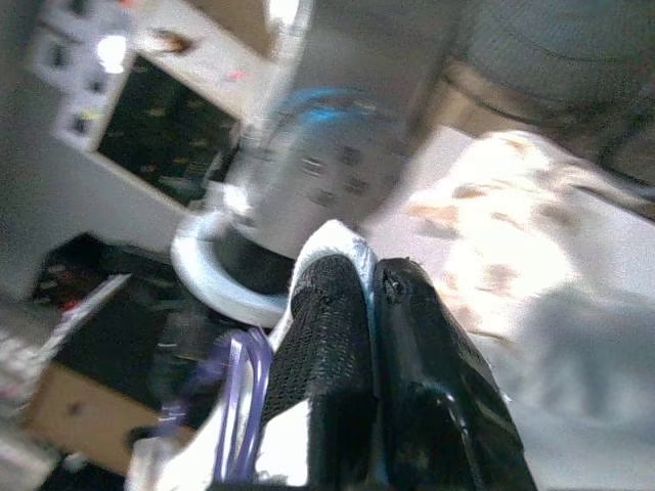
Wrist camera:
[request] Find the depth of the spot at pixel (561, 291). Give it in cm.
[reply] roughly 22.4 centimeters
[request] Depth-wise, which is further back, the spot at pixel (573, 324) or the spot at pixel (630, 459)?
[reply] the spot at pixel (573, 324)
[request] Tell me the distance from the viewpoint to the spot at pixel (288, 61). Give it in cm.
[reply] roughly 16.5 centimeters
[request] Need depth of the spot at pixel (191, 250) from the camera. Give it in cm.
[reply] roughly 19.8 centimeters
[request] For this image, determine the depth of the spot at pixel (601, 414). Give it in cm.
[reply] roughly 17.0 centimeters
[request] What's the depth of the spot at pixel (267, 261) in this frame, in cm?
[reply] roughly 18.9 centimeters
